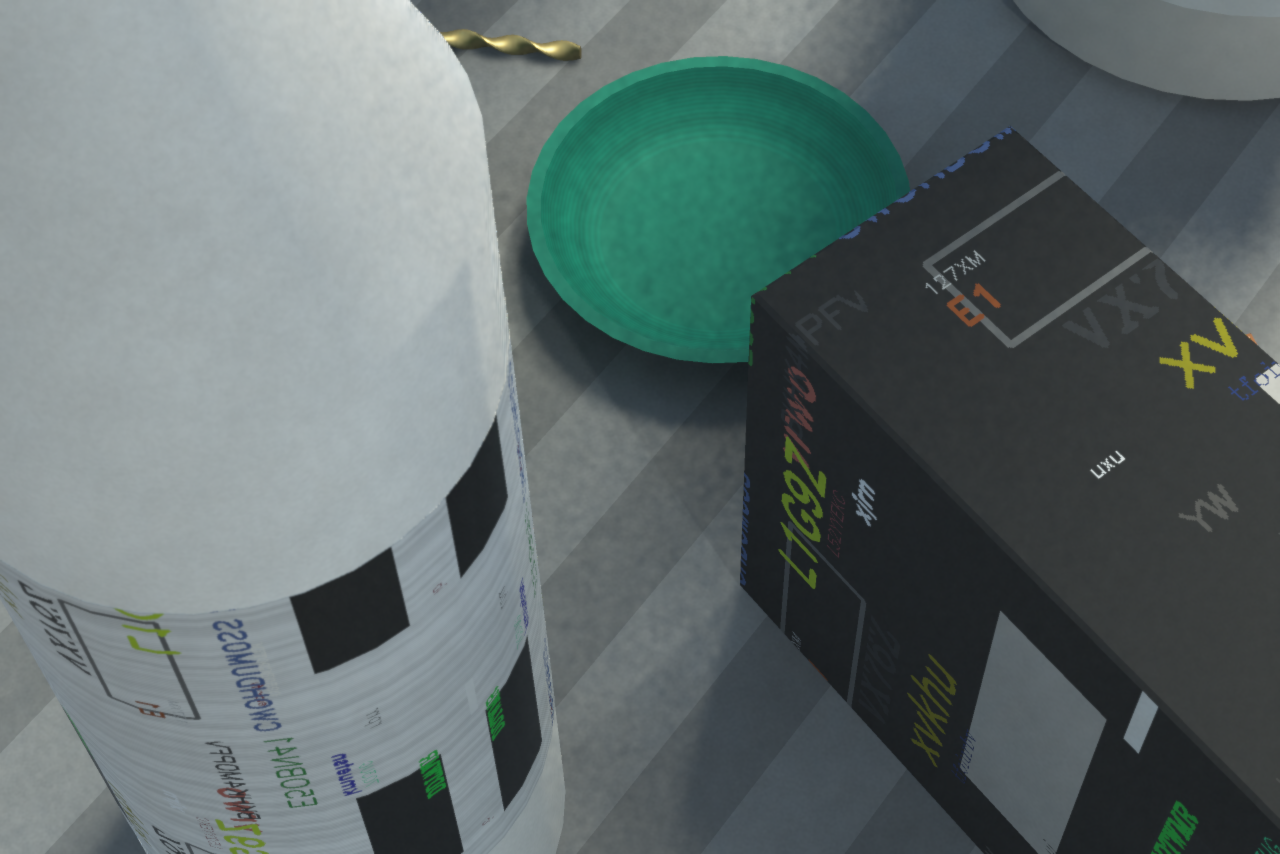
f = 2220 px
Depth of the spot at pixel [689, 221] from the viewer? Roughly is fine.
48 cm
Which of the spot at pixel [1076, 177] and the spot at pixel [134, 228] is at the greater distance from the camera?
the spot at pixel [1076, 177]
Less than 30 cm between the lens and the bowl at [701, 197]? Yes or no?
no
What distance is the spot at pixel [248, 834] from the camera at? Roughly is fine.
33 cm
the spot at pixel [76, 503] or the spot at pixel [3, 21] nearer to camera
the spot at pixel [3, 21]
